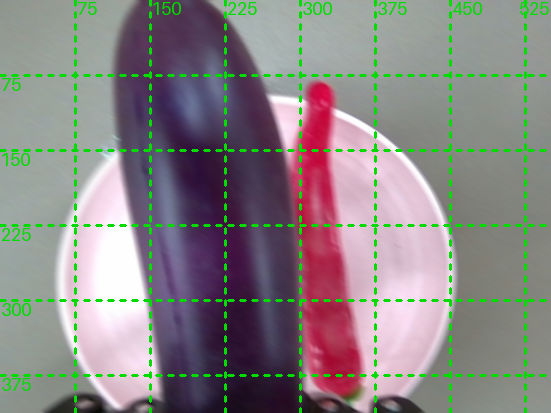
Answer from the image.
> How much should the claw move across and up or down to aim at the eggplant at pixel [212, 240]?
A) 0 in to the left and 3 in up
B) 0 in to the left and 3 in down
A
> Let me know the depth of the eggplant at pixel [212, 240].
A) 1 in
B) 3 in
B
